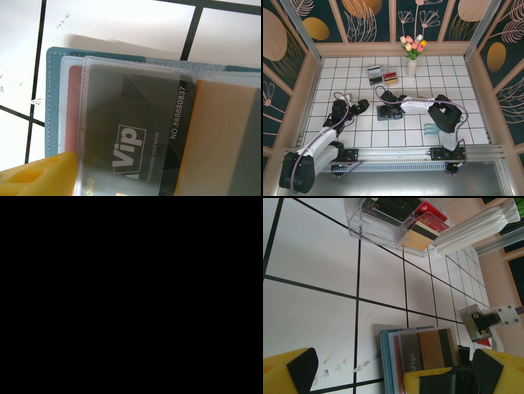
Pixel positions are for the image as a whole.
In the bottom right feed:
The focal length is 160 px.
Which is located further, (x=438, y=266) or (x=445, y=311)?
(x=438, y=266)

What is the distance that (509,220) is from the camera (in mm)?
340

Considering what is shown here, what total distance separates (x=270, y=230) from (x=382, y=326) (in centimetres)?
16.4

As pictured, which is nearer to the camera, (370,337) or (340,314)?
(340,314)

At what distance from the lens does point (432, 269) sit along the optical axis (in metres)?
0.391

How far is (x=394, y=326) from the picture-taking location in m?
0.244

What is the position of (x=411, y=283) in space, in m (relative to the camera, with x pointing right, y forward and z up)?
(0.037, 0.309, 0.026)

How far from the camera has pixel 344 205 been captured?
0.232 metres

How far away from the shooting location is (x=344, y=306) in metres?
0.192

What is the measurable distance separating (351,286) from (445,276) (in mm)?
305

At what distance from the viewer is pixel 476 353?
9.1 cm

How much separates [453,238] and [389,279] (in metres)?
0.242

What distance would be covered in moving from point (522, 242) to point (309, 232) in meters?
0.911

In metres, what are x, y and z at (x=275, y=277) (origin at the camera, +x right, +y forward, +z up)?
(-0.108, 0.147, 0.018)

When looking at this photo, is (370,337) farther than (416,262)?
No

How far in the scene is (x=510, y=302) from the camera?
718 mm

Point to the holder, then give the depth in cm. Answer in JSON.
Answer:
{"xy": [385, 361], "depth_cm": 19.2}

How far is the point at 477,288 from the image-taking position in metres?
0.650
